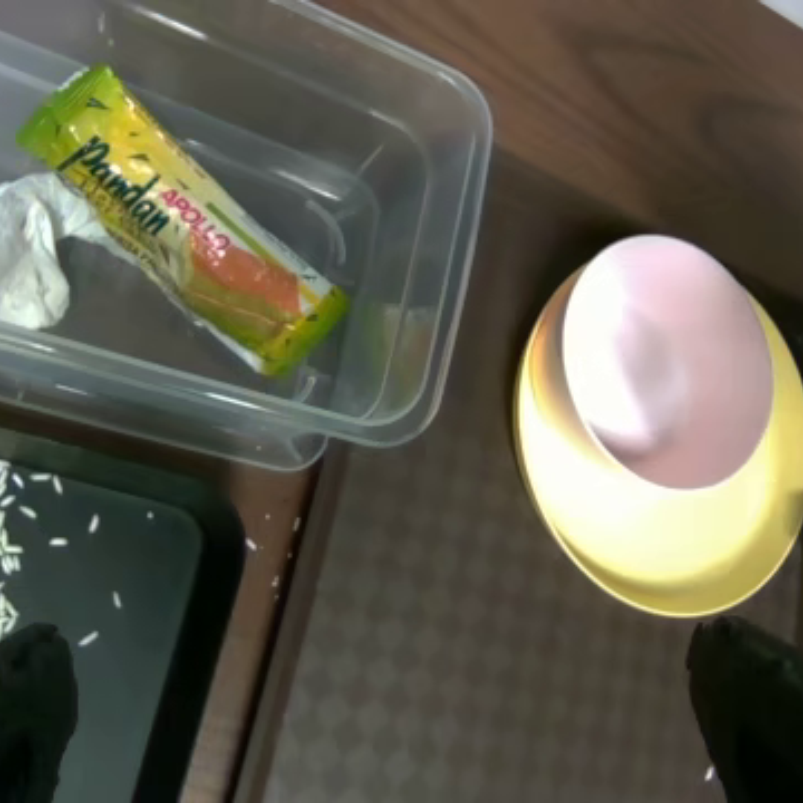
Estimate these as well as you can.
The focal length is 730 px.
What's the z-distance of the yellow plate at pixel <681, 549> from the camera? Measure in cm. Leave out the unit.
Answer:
37.3
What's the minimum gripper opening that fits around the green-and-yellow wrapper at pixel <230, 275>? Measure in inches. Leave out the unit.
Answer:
1.7
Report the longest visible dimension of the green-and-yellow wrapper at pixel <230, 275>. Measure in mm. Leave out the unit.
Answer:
133
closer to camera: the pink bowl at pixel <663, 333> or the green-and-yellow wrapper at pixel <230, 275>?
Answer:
green-and-yellow wrapper
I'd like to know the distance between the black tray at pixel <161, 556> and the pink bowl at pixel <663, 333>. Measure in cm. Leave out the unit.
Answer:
27.1
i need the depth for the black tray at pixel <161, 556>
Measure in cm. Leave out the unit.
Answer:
28.7
